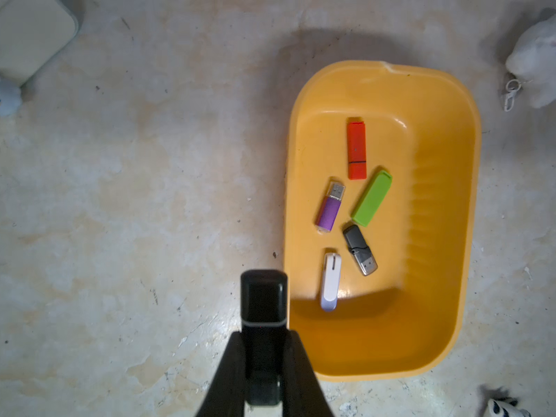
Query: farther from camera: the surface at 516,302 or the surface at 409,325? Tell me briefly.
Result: The surface at 516,302 is further away.
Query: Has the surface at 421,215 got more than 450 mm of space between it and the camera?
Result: no
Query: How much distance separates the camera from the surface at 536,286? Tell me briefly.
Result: I'd say 301 mm.
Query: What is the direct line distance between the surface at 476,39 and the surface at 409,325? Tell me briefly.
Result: It comes to 298 mm.
